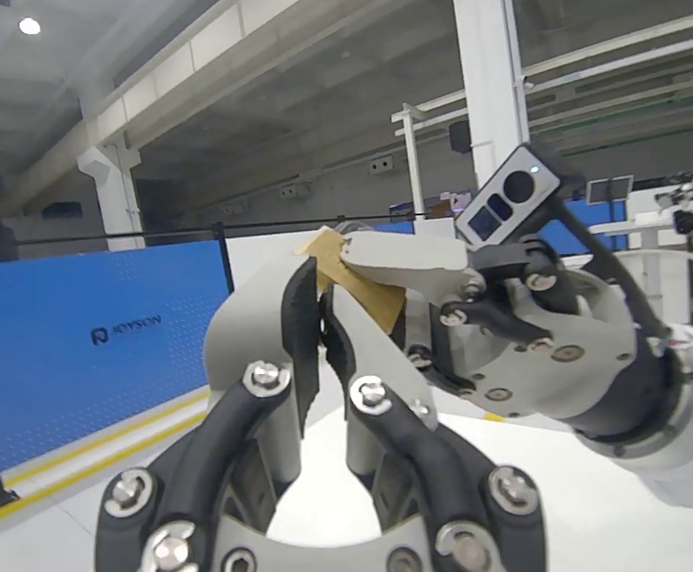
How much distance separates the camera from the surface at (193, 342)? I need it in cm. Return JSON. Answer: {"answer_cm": 239.6}
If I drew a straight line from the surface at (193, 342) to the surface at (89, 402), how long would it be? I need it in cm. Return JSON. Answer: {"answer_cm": 65.9}
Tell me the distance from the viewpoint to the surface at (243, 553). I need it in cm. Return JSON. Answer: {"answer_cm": 6.0}
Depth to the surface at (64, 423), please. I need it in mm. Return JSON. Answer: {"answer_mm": 1785}
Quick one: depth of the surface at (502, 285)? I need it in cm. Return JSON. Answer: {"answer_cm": 14.5}
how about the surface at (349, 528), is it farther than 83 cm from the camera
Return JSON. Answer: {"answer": false}
